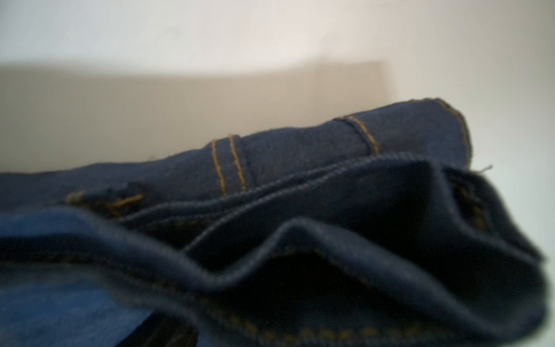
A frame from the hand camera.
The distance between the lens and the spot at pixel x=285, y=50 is 4.2 inches.
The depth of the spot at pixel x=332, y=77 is 4.3 inches.
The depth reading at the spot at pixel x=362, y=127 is 3.0 inches.
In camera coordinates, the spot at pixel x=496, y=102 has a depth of 4.8 inches.
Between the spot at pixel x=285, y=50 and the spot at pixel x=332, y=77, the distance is 1.2 inches.
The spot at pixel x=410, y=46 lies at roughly 4.5 inches from the camera.
